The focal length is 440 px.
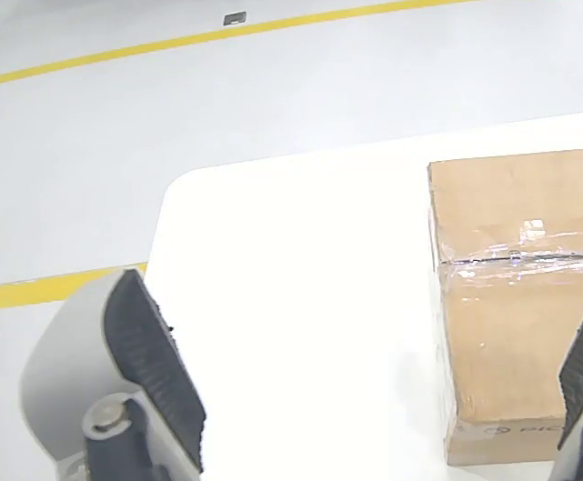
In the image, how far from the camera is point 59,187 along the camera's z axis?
5.987 ft

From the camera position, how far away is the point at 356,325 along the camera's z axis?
48.3cm

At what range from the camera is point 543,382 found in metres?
0.245

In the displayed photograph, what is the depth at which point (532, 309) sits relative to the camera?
274mm

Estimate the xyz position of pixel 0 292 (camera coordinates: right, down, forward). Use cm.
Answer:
(-93.6, 17.1, 154.1)

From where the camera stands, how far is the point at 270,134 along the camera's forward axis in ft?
5.701

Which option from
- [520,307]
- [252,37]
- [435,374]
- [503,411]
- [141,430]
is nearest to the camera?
[141,430]

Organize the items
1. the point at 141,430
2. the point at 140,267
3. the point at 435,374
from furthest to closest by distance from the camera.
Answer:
the point at 140,267 > the point at 435,374 > the point at 141,430

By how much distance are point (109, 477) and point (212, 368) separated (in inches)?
17.20

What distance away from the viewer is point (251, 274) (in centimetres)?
56.6

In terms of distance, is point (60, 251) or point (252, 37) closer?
point (60, 251)

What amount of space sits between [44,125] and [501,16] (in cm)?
208.7

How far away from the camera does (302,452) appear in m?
0.412

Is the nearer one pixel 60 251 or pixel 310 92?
pixel 60 251

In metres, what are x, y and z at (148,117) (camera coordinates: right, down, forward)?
(-0.586, -0.506, 1.980)

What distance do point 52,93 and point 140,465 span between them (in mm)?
2571

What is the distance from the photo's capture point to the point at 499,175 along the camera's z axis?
358 millimetres

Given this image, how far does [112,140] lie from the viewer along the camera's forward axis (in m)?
1.939

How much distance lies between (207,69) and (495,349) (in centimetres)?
208.4

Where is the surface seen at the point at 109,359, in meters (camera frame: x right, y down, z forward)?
(-0.036, 0.024, 0.092)

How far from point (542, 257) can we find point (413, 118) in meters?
1.418

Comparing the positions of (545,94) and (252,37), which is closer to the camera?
(545,94)

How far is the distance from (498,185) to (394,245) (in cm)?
20.1
